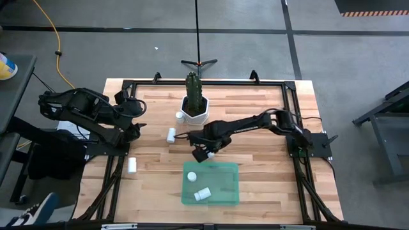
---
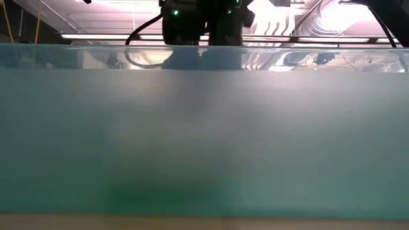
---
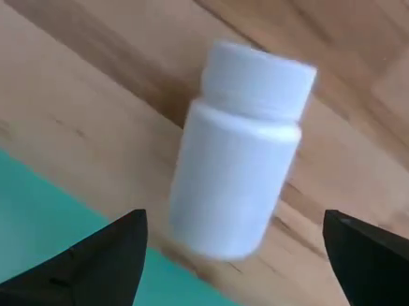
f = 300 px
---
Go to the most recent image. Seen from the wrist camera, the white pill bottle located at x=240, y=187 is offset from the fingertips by 0.1 cm left.
